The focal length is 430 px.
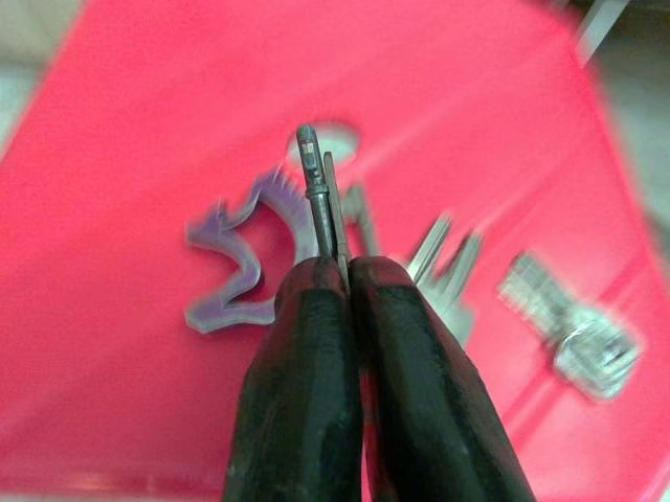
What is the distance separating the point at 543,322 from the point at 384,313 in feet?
0.31

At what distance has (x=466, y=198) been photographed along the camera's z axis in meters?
0.15

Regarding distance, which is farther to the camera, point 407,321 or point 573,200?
point 573,200

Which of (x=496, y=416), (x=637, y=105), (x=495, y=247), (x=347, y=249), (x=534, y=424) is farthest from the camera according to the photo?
(x=637, y=105)

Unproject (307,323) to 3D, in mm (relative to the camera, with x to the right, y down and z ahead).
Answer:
(-4, 12, 63)

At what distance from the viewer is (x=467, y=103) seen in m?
0.17

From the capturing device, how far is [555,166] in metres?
0.17

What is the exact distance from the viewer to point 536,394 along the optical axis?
128 mm

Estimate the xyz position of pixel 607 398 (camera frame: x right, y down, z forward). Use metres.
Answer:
(0.085, 0.047, 0.128)

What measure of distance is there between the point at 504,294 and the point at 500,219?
0.095 feet

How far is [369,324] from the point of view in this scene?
6.9 cm

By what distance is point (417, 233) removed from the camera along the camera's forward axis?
5.63 inches

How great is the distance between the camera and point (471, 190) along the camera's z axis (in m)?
0.15

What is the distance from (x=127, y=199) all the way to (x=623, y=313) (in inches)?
6.65

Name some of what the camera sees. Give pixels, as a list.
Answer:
- purple jagged key fob (236, 283)

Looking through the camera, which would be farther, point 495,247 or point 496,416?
point 495,247

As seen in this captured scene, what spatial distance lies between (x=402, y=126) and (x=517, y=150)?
1.86 inches

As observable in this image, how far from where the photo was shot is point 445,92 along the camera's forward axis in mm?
173
